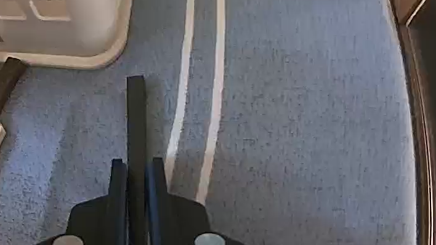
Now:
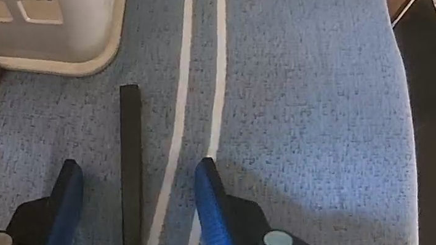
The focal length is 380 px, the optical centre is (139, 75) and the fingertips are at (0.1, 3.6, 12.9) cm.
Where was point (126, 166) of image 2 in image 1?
[131, 151]
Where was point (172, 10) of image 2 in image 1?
[175, 6]
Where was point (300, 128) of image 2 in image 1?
[298, 111]
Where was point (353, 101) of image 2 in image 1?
[348, 85]
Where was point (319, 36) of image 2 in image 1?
[314, 26]
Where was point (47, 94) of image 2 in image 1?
[60, 86]
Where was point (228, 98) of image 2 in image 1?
[228, 82]
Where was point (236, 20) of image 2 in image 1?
[235, 13]
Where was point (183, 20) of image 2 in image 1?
[186, 15]
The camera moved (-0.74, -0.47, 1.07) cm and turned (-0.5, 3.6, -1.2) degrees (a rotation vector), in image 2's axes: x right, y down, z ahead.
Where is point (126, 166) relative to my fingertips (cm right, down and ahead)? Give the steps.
Same point in image 1: (131, 151)
Lens distortion: small
With the camera's turn undone = (131, 151) rotated by (0.5, -3.6, 1.2) degrees = (106, 147)
Parallax in x = 106 − 126 = -20 px
Pixels from centre = 106 − 139 = -33 px
Depth = (focal length × move right − pixels from centre × move ahead) / parallax = (380 × (-0.74) − (-33) × 1.07) / (-20) = (-281.2 − (-35.31)) / (-20) = -245.89 / (-20) = 12.3 cm
Right of the camera = (x − centre x) × depth / focal length = (126 − 139) × 12.3 / 380 = -0.4 cm
Down from the camera = (y − centre y) × depth / focal length = (166 − 75) × 12.3 / 380 = 2.9 cm
From the fingertips = (right, down, depth) − fingertips = (-0.4, 2.9, 12.3) − (0.1, 3.6, 12.9) = (-0.5, -0.7, -0.6) cm
Would the fingertips close on that exact spot? yes
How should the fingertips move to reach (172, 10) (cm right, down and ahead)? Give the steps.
Same point in image 1: (175, 6)
Lens distortion: small
With the camera's turn undone = (175, 6) rotated by (0.5, -3.6, 1.2) degrees = (153, 3)
Parallax in x = 153 − 172 = -19 px
Pixels from centre = 153 − 139 = 14 px
Depth = (focal length × move right − pixels from centre × move ahead) / parallax = (380 × (-0.74) − 14 × 1.07) / (-19) = (-281.2 − 14.98) / (-19) = -296.18 / (-19) = 15.6 cm
Right of the camera = (x − centre x) × depth / focal length = (172 − 139) × 15.6 / 380 = 1.4 cm
Down from the camera = (y − centre y) × depth / focal length = (10 − 75) × 15.6 / 380 = -2.7 cm
From the fingertips = (right, down, depth) − fingertips = (1.4, -2.7, 15.6) − (0.1, 3.6, 12.9) = (1.3, -6.3, 2.7) cm
Would the fingertips close on that exact spot? no
